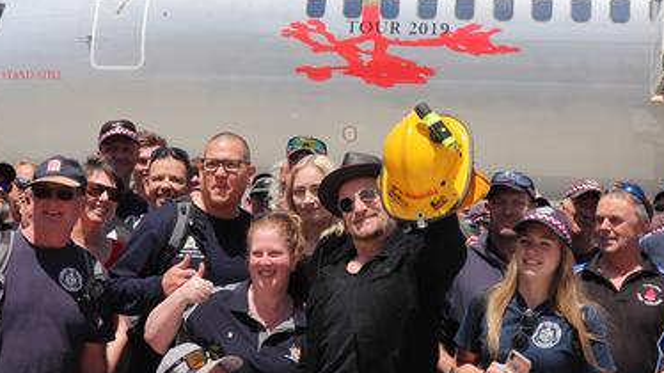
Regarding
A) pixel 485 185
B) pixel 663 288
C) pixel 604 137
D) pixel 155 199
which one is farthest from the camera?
pixel 604 137

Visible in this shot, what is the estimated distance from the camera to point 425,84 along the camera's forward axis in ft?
44.6

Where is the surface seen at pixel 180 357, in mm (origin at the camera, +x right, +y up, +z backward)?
(-515, -582, -3777)

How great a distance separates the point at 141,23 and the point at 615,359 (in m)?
10.8

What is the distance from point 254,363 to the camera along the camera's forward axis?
4.70 m

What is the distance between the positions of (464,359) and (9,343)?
1.92m

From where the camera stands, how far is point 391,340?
4370 millimetres

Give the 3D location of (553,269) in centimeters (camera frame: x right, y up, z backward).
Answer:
(89, -33, -447)

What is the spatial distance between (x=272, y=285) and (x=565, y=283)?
4.03 ft

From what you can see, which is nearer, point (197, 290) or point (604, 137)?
point (197, 290)

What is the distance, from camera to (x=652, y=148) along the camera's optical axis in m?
13.3

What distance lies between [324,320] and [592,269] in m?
1.44

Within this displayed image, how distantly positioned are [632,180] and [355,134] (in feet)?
11.3

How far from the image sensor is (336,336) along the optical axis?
173 inches

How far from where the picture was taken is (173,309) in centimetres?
465

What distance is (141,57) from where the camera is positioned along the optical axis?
14.4 metres

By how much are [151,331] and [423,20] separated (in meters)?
9.43

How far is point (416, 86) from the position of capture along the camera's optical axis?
13613 millimetres

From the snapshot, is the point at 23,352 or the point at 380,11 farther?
the point at 380,11

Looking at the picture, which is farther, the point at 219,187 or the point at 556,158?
the point at 556,158

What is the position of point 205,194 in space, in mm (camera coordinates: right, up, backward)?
(-623, -40, -5474)

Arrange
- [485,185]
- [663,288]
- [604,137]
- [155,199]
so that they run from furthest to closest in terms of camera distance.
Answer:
[604,137]
[155,199]
[663,288]
[485,185]

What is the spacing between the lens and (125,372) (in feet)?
17.8
